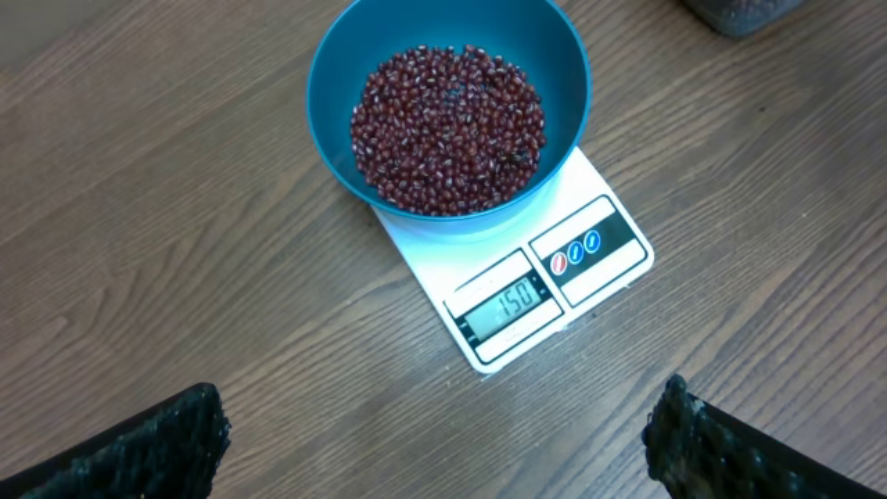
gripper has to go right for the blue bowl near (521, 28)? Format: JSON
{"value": true}

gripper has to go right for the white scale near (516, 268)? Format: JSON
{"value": true}

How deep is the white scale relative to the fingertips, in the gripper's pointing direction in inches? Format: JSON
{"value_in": 8.3}

